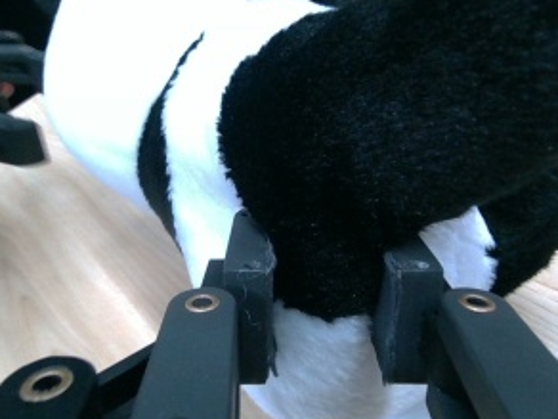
(1) Depth to the surface at x=65, y=113, please. (in inches) No need to be exact.
Solution: 7 in
(2) I need the actual distance from the surface at x=113, y=274 to the surface at x=65, y=113, not the on-screen one. (in inches) No need to be exact.
Solution: 6 in
(3) Where along the depth axis is the surface at x=94, y=46, counting from the camera? (in inches) No need to be exact.
Solution: 6 in
(4) What's the camera depth reading for the surface at x=113, y=274? (in inches) No need to be exact.
Solution: 11 in
(5) Depth reading at the surface at x=329, y=404? (in inches) No need to be exact.
Solution: 5 in
(6) Looking at this photo, would you say the surface at x=75, y=226 is nearer to the camera than the surface at x=123, y=310? Return a boolean.
Solution: False
(7) Length of the straight line joining the surface at x=75, y=226 and the surface at x=123, y=310? (in inches) No need to be exact.
Solution: 4 in
(8) Kindly provide the distance between the surface at x=463, y=400 and the surface at x=94, y=46. (in inches) No need to be exact.
Solution: 6 in
